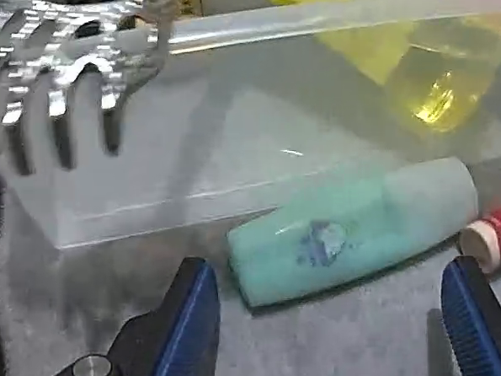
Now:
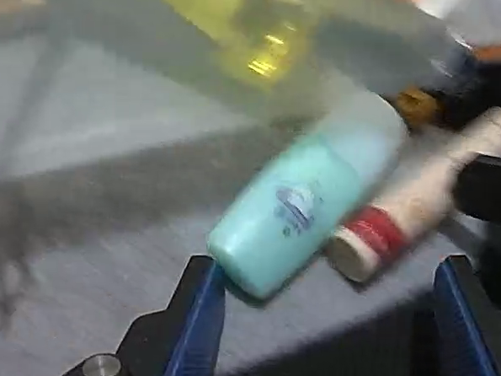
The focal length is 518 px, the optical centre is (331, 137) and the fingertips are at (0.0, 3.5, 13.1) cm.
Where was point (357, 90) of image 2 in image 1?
out of view
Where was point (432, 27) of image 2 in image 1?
out of view
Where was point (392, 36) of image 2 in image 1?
out of view
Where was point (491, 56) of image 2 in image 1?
out of view
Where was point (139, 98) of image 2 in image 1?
[307, 144]
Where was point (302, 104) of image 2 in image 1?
[460, 151]
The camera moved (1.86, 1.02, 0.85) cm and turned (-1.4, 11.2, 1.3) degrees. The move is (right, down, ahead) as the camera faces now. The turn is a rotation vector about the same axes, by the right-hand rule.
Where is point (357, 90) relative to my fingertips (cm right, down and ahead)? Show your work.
Same point in image 1: out of view, so can't triangulate
Depth ≈ 16.2 cm
Right of the camera = (x − centre x) × depth / focal length = (357 − 331) × 16.2 / 518 = 0.8 cm
Down from the camera = (y − centre y) × depth / focal length = (90 − 137) × 16.2 / 518 = -1.5 cm
From the fingertips = (right, down, depth) − fingertips = (0.8, -1.5, 16.2) − (0.0, 3.5, 13.1) = (0.8, -5.0, 3.1) cm
Would the fingertips close on that exact spot? no
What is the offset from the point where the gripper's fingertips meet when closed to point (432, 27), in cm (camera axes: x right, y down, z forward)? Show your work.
Same point in image 1: out of view, so can't triangulate
Depth ≈ 14.7 cm
Right of the camera = (x − centre x) × depth / focal length = (432 − 331) × 14.7 / 518 = 2.9 cm
Down from the camera = (y − centre y) × depth / focal length = (27 − 137) × 14.7 / 518 = -3.1 cm
From the fingertips = (right, down, depth) − fingertips = (2.9, -3.1, 14.7) − (0.0, 3.5, 13.1) = (2.9, -6.6, 1.6) cm
Would the fingertips close on that exact spot? no
